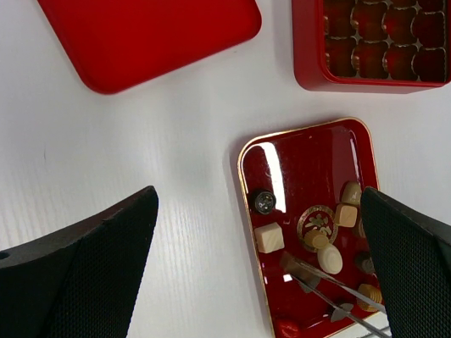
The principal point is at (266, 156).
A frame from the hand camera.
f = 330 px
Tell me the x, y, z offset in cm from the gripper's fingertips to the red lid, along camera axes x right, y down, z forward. (-11.9, -15.0, 15.8)
